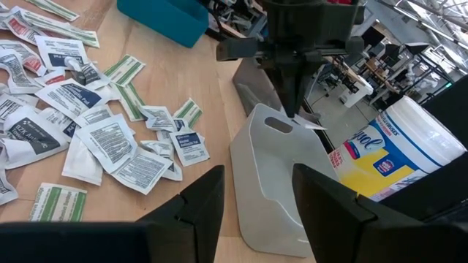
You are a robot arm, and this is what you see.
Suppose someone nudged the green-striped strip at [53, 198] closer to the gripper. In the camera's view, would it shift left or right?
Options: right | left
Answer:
right
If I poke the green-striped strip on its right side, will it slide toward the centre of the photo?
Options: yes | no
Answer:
no
